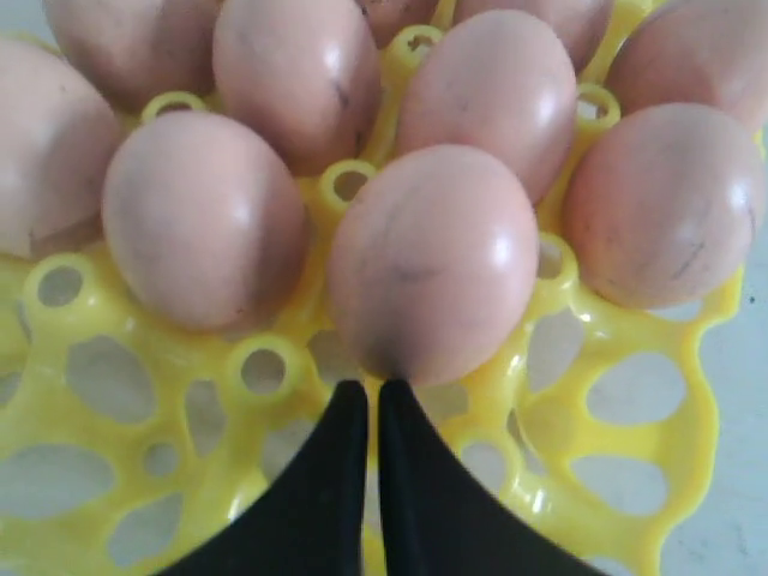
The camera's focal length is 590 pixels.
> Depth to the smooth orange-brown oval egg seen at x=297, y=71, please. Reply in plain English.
I'd say 131 millimeters.
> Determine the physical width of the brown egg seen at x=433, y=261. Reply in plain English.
I'd say 40 millimeters.
